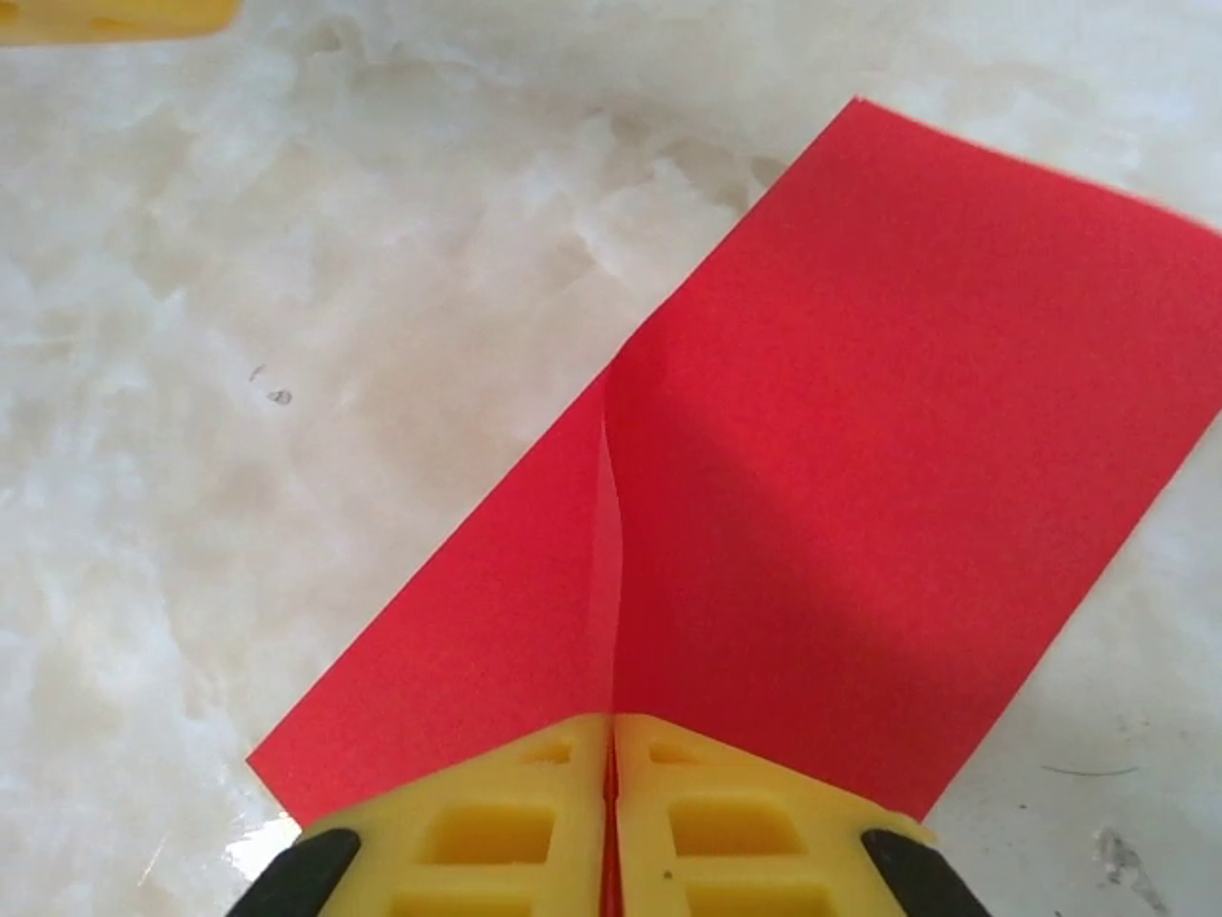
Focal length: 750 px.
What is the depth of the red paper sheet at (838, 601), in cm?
13.6
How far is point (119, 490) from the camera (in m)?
0.165
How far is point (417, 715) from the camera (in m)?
0.137
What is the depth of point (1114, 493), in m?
0.131
